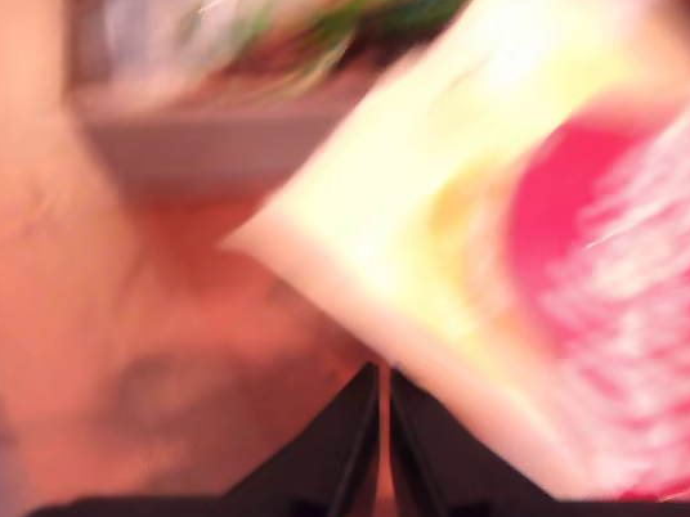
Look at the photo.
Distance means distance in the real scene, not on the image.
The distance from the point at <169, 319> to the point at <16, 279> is 3 inches.
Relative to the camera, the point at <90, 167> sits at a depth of 12 inches.
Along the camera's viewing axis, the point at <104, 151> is 10 inches out.
